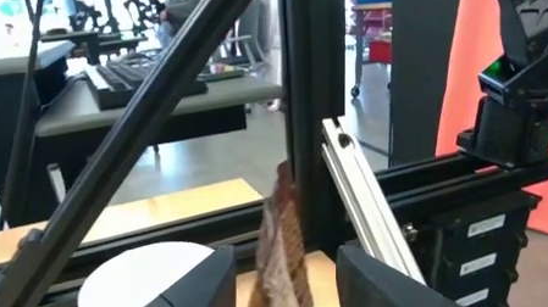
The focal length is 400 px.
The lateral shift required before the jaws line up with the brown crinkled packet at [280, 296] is 0.1 cm left.
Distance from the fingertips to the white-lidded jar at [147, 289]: 4.2 cm.
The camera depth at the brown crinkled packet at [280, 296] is 12.6 cm.
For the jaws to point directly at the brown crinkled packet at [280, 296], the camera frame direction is down.
